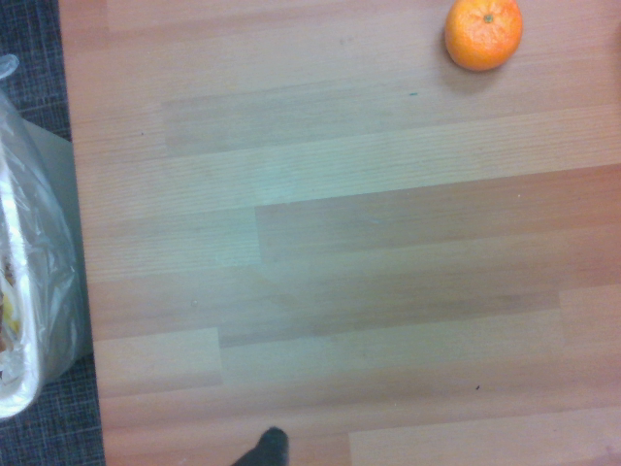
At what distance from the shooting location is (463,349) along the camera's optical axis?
466 millimetres

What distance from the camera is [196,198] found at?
477mm

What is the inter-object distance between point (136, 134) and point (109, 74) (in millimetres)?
54

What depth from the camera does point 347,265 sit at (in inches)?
18.55

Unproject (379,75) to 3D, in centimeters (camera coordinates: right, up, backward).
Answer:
(5.5, 12.3, -47.6)

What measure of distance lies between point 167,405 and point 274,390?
86mm

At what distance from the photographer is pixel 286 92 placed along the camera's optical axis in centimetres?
47.7

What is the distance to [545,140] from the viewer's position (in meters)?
0.470

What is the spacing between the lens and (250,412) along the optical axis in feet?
1.543

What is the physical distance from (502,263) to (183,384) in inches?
10.66

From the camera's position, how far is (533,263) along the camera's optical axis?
46.7cm

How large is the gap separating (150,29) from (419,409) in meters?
0.373

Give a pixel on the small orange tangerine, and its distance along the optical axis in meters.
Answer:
(483,32), 0.432 meters

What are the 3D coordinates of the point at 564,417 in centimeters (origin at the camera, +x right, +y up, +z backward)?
(19.6, -14.8, -46.2)

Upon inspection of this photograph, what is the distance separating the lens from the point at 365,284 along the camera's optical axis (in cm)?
47.0
